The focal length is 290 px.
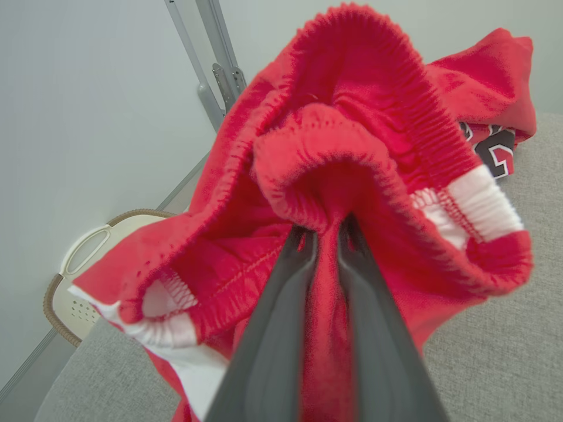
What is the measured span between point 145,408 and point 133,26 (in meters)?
0.620

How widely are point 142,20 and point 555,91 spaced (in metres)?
0.785

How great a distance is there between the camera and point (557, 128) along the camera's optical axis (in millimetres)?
242

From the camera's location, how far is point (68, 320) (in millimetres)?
496

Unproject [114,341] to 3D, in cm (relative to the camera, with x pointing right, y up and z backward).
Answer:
(-12.6, -9.9, -22.9)

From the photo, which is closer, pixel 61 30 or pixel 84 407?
pixel 84 407

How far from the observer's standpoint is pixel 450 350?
0.506ft

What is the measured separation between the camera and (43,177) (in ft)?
1.592

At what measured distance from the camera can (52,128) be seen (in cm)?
47.9

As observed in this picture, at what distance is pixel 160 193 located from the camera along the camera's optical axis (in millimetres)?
695

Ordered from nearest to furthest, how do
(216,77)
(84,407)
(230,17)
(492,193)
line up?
(492,193), (84,407), (230,17), (216,77)

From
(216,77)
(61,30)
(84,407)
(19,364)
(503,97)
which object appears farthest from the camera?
(216,77)

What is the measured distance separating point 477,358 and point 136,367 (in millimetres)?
219

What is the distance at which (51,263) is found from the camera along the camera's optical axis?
1.723 feet

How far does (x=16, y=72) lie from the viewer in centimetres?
42.0

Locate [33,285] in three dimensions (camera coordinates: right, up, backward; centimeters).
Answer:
(-41.4, -12.4, -50.7)

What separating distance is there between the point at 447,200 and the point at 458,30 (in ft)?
1.820

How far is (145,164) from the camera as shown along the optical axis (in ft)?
2.103

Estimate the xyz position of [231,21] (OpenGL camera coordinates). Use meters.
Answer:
(-0.119, 0.454, -0.676)

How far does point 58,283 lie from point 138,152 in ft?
0.920

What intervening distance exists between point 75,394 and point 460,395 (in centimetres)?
25.4

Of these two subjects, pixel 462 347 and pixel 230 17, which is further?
pixel 230 17

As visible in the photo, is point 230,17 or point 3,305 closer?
point 3,305
